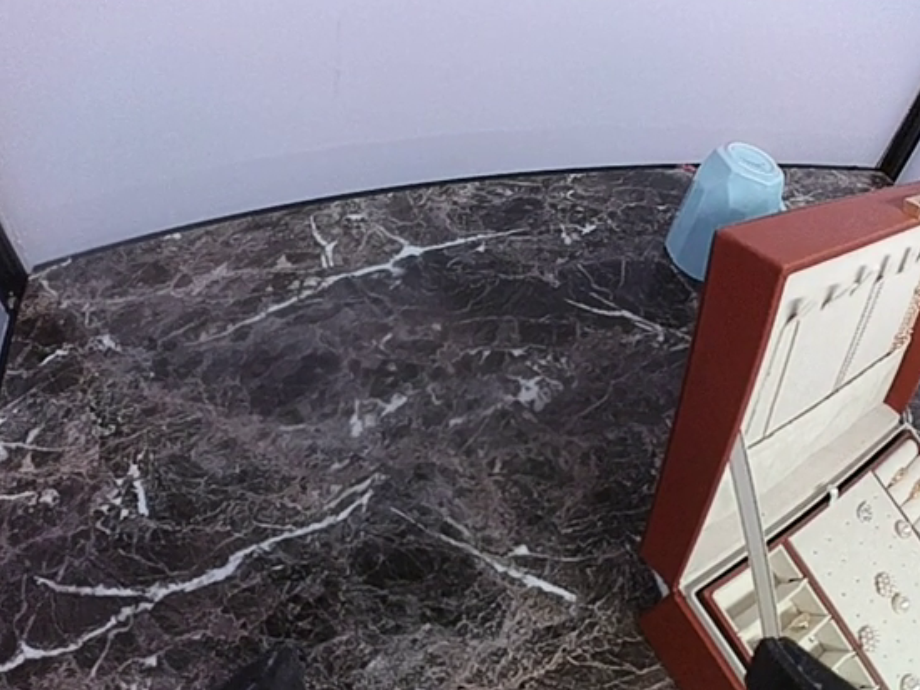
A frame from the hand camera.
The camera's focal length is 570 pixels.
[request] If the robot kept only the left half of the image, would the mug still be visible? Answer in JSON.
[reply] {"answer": "no"}
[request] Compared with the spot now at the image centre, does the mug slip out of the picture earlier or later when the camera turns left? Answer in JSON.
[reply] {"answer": "earlier"}
